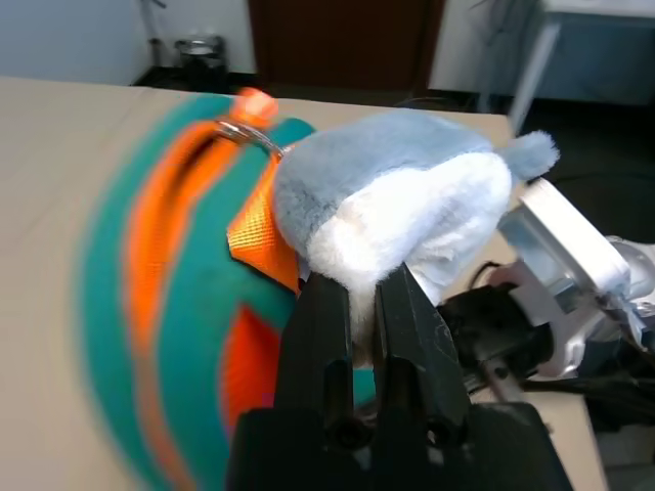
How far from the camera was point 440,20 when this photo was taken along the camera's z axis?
6.229ft

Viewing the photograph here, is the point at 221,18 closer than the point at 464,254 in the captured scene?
No

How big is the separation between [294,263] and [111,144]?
558 millimetres

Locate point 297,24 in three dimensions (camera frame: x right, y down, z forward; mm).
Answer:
(-161, -1128, 2030)

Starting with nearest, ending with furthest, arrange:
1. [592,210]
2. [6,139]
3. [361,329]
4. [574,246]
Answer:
1. [361,329]
2. [574,246]
3. [6,139]
4. [592,210]

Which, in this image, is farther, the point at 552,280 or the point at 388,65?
the point at 388,65

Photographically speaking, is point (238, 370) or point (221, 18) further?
point (221, 18)

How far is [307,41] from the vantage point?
2093 mm

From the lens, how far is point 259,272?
0.136m

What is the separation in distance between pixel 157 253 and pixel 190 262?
0.041ft

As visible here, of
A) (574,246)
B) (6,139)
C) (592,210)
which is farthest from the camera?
(592,210)

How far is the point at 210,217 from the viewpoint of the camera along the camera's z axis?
13.9 cm

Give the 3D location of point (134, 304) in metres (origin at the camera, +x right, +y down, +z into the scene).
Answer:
(-0.062, 0.018, 0.128)

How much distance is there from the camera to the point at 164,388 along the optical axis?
0.417 feet

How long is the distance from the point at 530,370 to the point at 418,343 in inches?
6.54

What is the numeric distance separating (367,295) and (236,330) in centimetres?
5.3

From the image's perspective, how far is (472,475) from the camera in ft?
0.185

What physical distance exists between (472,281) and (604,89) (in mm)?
2170

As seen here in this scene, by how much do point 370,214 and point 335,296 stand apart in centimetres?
2.2

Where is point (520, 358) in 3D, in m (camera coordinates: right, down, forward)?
(0.097, 0.056, 0.204)

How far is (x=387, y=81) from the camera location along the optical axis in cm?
219.8

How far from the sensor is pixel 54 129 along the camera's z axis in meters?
0.601

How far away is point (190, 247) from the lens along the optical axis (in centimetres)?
13.3
